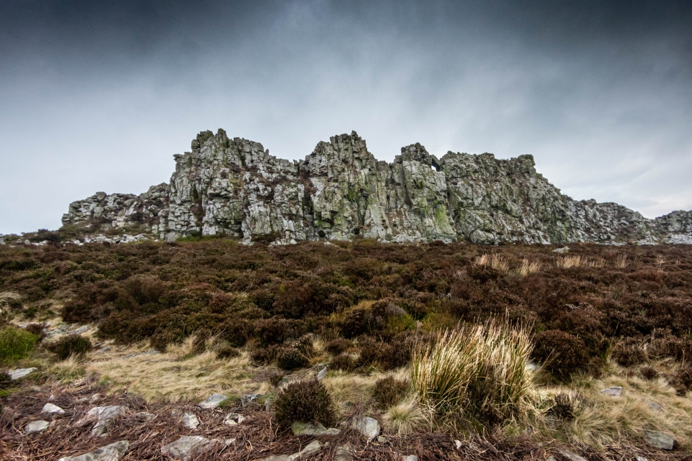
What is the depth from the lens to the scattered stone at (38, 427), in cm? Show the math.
Opposite edges: (24, 428), (49, 424)
Physical size across the line of sight ≈ 30.8 cm
Size in the image = √((49 − 24)² + (428 − 424)²) = 25 px
Focal length ≈ 280 px
Distance from the camera = focal length × physical size / size in the image = 280 × 30.8 / 25 = 345.0 cm
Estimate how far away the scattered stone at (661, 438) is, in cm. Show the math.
Opposite edges: (643, 434), (674, 441)
Physical size across the line of sight ≈ 36.8 cm
Size in the image = √((674 − 643)² + (441 − 434)²) = 32 px
Distance from the camera = focal length × physical size / size in the image = 280 × 36.8 / 32 = 322.0 cm
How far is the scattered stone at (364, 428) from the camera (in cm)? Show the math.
Opposite edges: (354, 417), (378, 435)
Physical size across the line of sight ≈ 36.4 cm
Size in the image = √((378 − 354)² + (435 − 417)²) = 30 px
Distance from the camera = focal length × physical size / size in the image = 280 × 36.4 / 30 = 339.7 cm
